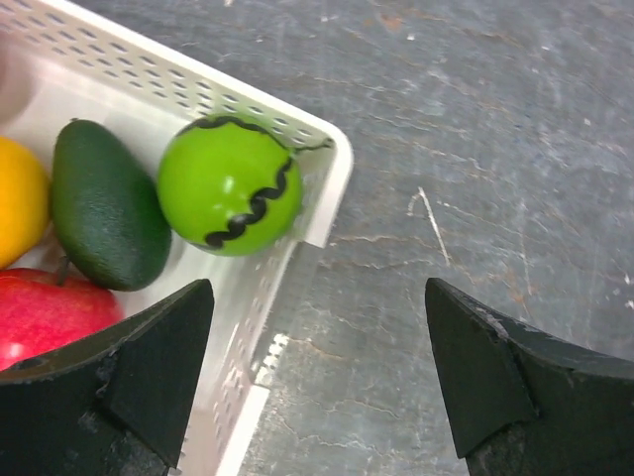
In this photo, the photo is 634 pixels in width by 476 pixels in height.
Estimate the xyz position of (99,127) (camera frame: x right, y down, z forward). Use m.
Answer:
(-0.128, -0.063, 0.219)

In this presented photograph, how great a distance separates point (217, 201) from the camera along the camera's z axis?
7.62 inches

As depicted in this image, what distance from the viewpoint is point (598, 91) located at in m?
0.361

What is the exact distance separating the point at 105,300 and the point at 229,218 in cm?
8.5

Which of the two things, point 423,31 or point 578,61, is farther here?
point 578,61

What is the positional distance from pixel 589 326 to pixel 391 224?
0.226 metres

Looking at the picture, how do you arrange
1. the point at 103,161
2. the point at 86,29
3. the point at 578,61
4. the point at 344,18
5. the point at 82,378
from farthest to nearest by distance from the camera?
the point at 578,61, the point at 344,18, the point at 103,161, the point at 86,29, the point at 82,378

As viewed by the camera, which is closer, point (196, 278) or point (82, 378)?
point (82, 378)

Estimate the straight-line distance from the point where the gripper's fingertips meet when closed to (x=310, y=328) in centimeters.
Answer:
15.2

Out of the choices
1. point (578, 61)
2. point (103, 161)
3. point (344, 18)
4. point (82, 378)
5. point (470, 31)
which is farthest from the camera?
point (578, 61)

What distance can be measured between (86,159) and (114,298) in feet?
0.257

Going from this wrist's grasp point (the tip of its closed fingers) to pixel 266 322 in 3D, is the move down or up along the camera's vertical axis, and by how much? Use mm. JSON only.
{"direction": "down", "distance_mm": 28}

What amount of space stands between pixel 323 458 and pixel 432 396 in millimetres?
101

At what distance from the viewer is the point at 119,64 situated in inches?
8.41

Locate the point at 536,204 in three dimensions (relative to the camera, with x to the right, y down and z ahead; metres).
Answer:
(0.191, -0.029, 0.344)

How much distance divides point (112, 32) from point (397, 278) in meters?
0.243

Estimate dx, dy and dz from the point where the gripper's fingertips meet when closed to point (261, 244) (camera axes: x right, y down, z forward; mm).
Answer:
(-32, -15, 66)

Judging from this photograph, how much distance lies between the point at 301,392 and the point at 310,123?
19.8 centimetres

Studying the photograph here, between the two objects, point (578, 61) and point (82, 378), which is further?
point (578, 61)

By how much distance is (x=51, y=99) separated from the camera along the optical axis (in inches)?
9.63

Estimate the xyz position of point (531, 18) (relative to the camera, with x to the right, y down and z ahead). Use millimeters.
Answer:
(185, -195, 340)

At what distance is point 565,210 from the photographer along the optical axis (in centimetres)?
35.2

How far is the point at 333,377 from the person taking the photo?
298mm

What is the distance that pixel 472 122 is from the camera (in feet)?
1.069

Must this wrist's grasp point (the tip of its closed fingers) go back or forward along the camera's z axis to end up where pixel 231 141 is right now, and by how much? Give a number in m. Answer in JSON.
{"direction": "forward", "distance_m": 0.047}

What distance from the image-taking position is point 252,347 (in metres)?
0.224

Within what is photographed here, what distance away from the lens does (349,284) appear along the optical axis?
0.300 m
